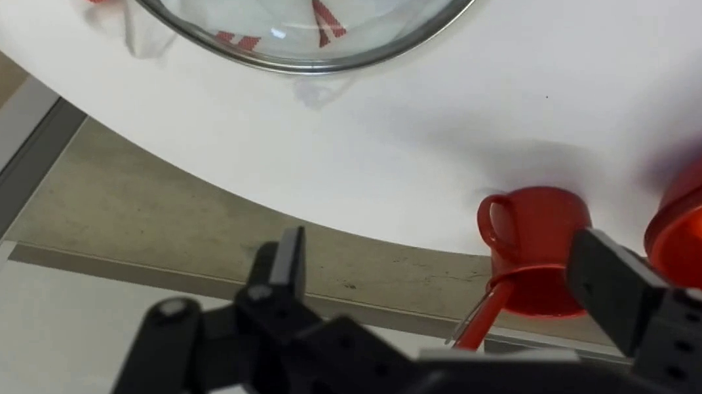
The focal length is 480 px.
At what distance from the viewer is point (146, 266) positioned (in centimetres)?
260.2

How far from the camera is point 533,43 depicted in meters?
0.304

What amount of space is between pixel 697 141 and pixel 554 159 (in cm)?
9.5

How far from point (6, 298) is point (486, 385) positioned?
9.677 ft

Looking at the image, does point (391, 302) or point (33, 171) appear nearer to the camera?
point (33, 171)

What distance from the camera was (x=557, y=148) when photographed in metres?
0.375

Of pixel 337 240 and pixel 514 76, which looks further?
pixel 337 240

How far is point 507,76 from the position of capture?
1.075 ft

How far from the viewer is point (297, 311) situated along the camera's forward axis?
0.109 metres

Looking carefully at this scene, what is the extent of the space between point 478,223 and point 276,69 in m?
0.207

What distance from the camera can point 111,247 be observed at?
2.513 meters

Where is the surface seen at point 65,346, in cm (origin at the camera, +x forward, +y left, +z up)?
(229.2, 136.6, -71.6)

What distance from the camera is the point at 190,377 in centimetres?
9.0

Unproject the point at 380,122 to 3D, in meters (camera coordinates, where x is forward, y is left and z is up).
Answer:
(0.380, -0.023, 0.060)

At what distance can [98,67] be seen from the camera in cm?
38.3

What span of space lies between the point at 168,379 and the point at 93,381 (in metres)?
2.555

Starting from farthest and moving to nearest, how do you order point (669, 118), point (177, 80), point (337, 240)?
point (337, 240) → point (177, 80) → point (669, 118)

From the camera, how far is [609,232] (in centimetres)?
45.4

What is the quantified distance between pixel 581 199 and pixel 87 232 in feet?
8.287

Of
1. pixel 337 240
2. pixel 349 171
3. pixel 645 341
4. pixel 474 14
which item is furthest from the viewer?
pixel 337 240

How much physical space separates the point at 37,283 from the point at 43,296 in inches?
3.52

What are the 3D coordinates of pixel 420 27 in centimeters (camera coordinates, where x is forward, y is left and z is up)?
(30.6, -4.4, 10.9)

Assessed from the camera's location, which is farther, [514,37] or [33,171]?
[33,171]
